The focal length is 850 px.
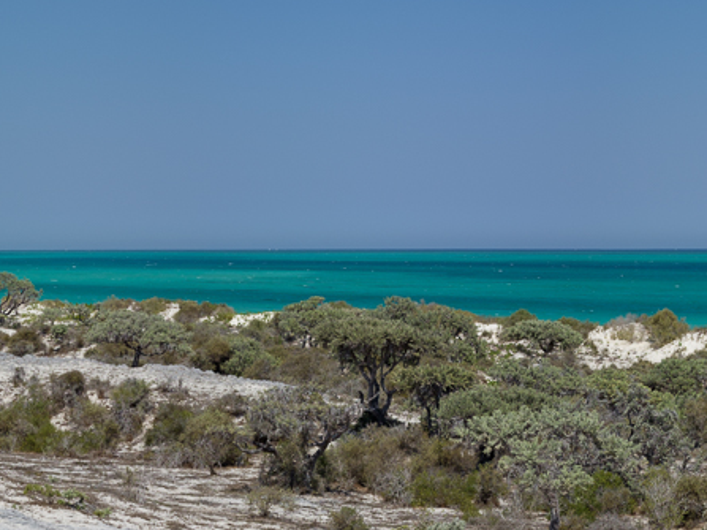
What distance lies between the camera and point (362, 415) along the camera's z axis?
26.3 m

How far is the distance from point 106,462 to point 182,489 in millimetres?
4481

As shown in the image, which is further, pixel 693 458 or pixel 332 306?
pixel 332 306

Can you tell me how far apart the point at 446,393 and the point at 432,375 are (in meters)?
0.98

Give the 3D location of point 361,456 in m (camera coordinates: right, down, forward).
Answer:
(0.26, 4.96, 22.35)

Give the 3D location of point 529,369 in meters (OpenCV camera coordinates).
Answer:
(5.88, 3.48, 28.07)

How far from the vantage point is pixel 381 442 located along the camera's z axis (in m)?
23.0

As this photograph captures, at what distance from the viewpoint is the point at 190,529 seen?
1577 centimetres

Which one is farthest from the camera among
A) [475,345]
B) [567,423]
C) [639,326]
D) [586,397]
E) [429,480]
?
[639,326]

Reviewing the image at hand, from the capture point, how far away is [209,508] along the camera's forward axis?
1851 centimetres

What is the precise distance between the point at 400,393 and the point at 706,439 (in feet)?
31.7

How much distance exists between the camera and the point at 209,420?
2401 cm

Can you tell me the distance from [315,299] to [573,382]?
28.3m

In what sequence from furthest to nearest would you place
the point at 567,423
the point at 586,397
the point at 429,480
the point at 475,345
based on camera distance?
the point at 475,345 → the point at 586,397 → the point at 429,480 → the point at 567,423

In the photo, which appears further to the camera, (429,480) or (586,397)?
(586,397)

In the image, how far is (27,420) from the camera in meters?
27.4

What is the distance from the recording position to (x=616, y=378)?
26.7 metres

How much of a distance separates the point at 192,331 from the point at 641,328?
75.8 feet

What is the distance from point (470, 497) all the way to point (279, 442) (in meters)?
5.38

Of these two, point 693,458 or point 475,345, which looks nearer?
point 693,458

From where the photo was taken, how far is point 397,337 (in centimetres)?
2622

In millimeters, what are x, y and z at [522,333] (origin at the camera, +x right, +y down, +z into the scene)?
(8015, 3203, 39654)

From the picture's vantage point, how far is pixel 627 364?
127 ft
